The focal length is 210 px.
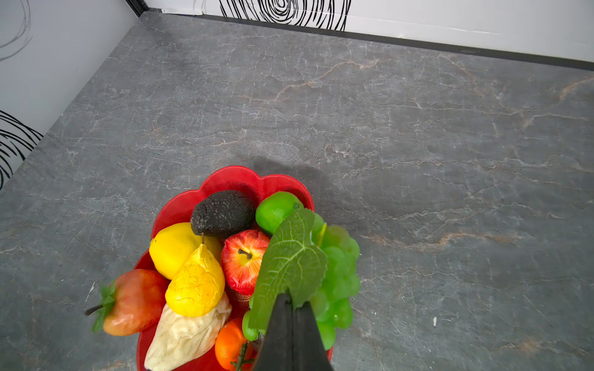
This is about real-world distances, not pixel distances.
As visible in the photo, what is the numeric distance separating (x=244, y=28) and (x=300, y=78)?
0.658ft

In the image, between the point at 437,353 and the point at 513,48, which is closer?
the point at 437,353

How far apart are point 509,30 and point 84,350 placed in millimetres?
767

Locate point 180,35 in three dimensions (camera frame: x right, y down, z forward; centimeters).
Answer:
(-26.1, -33.1, 49.3)

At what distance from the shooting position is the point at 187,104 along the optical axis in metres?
0.411

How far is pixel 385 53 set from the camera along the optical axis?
0.372 metres

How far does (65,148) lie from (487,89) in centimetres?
77.1

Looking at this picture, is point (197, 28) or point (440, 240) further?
point (197, 28)

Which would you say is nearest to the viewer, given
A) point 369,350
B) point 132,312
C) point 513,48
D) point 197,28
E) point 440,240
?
point 132,312

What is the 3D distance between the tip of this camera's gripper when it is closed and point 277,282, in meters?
0.010

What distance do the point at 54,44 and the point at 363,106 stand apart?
69.3 cm

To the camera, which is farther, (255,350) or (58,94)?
(58,94)

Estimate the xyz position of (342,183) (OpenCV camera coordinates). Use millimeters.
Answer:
(76, -1, 303)

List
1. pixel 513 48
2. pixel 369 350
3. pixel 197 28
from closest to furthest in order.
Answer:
pixel 369 350 → pixel 513 48 → pixel 197 28

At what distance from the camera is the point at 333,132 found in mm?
334

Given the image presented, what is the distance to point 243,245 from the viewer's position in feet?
0.753

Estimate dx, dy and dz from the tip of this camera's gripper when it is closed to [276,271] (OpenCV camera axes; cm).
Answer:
(-0.6, -0.8, 1.3)

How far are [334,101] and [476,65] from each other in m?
0.229

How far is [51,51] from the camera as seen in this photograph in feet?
1.545

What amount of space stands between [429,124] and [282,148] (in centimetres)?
22.6

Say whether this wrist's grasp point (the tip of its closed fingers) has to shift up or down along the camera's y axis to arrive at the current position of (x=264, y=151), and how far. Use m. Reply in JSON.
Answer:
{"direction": "up", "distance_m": 0.100}

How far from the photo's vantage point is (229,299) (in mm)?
266

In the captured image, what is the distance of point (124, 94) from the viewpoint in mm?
453

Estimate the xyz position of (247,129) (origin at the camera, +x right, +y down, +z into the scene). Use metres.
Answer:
(-0.076, -0.090, 0.365)

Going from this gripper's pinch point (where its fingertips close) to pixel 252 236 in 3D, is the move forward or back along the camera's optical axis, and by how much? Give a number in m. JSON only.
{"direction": "forward", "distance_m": 0.142}

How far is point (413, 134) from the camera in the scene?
31.1cm

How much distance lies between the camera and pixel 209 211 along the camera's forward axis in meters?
0.236
